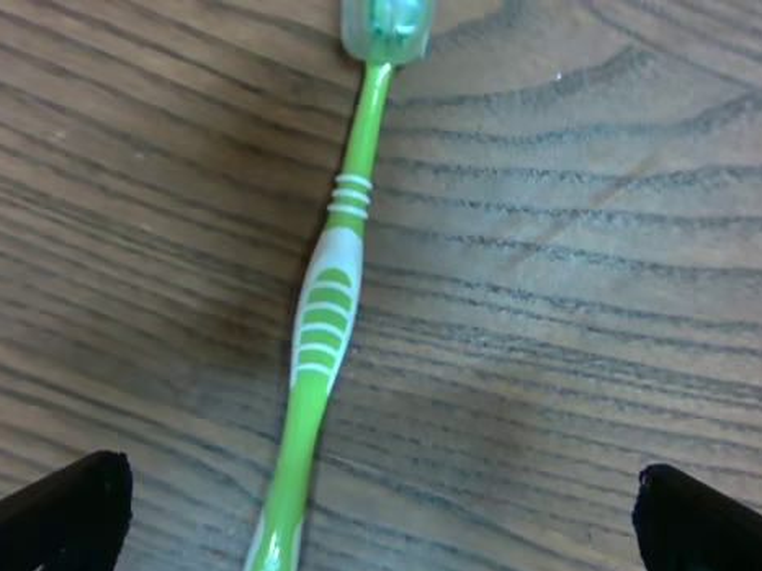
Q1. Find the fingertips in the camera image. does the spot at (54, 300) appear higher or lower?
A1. higher

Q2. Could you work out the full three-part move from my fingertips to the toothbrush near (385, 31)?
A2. 0.2 centimetres to the right / 7.3 centimetres up / 5.5 centimetres forward

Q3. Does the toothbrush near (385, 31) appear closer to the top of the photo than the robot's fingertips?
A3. yes

